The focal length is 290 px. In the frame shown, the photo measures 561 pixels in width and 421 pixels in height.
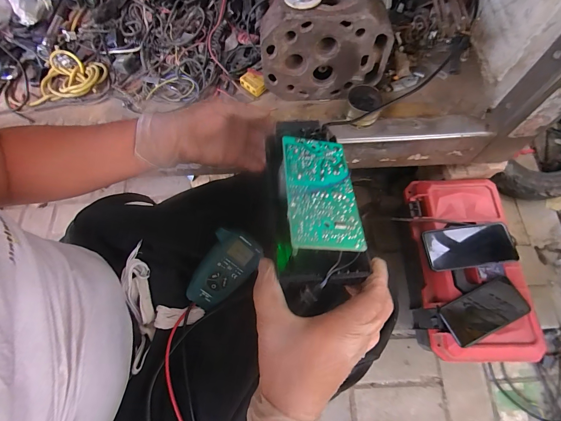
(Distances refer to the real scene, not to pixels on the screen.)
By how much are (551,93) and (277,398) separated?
1.780 feet

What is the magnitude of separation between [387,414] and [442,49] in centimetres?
76.9

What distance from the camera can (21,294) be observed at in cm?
23.4

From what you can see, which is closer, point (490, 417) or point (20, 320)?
point (20, 320)

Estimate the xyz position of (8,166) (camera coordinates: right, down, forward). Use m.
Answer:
(-0.317, -0.052, 0.336)

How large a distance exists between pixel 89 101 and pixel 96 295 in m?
0.457

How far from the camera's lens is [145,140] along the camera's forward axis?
34.4 cm

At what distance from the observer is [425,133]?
1.707ft

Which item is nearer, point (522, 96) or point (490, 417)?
point (522, 96)

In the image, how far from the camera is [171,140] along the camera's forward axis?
0.344 meters

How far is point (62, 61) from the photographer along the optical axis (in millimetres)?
599

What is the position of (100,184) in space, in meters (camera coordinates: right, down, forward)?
(-0.231, -0.033, 0.370)

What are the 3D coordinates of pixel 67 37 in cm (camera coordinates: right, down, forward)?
(-45.1, -36.7, 61.4)

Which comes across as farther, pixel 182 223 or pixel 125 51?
pixel 125 51

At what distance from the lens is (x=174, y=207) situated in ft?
1.363

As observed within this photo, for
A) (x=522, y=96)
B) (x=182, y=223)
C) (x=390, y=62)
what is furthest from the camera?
(x=390, y=62)

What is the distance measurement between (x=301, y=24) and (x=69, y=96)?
48.6 centimetres

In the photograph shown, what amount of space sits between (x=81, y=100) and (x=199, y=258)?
455 millimetres

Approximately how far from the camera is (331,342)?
0.217m

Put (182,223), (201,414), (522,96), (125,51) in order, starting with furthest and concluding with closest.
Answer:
(125,51), (522,96), (182,223), (201,414)

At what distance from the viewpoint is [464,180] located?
0.626 m

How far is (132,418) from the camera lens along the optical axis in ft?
1.047

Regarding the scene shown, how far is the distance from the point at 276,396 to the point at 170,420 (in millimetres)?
183
